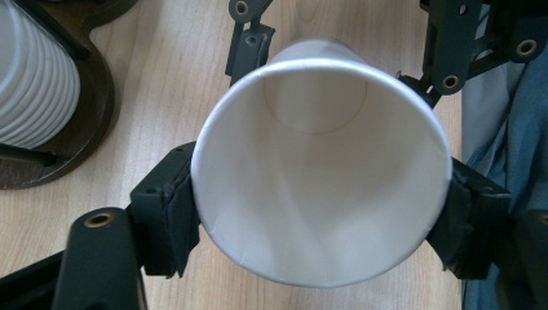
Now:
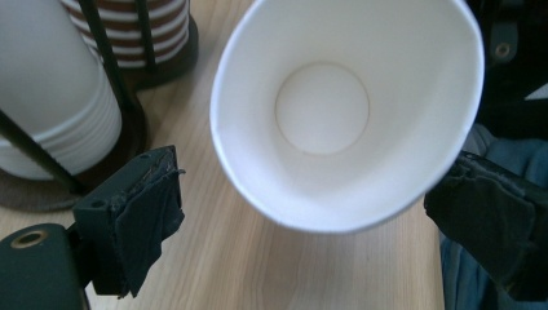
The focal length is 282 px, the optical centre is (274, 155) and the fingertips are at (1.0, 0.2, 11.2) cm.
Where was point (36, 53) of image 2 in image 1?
out of view
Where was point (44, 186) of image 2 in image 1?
[14, 163]
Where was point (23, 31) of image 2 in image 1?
out of view
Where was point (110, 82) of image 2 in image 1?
[38, 27]
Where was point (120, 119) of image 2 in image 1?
[75, 71]
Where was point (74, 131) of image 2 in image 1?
[9, 102]
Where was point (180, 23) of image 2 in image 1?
out of view
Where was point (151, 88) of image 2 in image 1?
[108, 23]
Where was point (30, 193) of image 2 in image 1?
[2, 171]
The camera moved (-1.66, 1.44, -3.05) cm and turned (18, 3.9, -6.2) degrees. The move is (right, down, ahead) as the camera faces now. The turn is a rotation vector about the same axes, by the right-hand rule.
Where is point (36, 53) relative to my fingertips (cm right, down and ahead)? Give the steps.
Match in image 1: out of view, so can't triangulate
Estimated depth ≈ 11.2 cm
Right of the camera = (x - centre x) * depth / focal length = (36 - 274) * 11.2 / 282 = -9.5 cm
Down from the camera = (y - centre y) * depth / focal length = (53 - 155) * 11.2 / 282 = -4.1 cm
Offset = (right, down, depth) - fingertips = (-9.5, -4.1, 11.2) - (1.0, 0.2, 11.2) = (-10.5, -4.3, 0.0) cm
Is that point where the fingertips would close? no
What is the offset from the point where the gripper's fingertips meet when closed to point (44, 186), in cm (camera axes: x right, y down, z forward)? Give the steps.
Match in image 1: (14, 163)
Lens distortion: small
Corrected for the turn = (14, 163) rotated by (-18, -3.9, 6.2) degrees = (-42, 226)
Shift in x = -42 - 44 = -86 px
Pixels from centre = -42 - 274 = -316 px
Depth = (focal length * move right - pixels from centre * move ahead) / shift = (282 * (-1.66) - (-316) * (-3.05)) / (-86) = (-468.12 - 963.8) / (-86) = -1431.92 / (-86) = 16.7 cm
Right of the camera ≈ -13.8 cm
Down from the camera ≈ 1.9 cm
Offset = (right, down, depth) - fingertips = (-13.8, 1.9, 16.7) - (1.0, 0.2, 11.2) = (-14.8, 1.7, 5.5) cm
Is that point where the fingertips would close? no
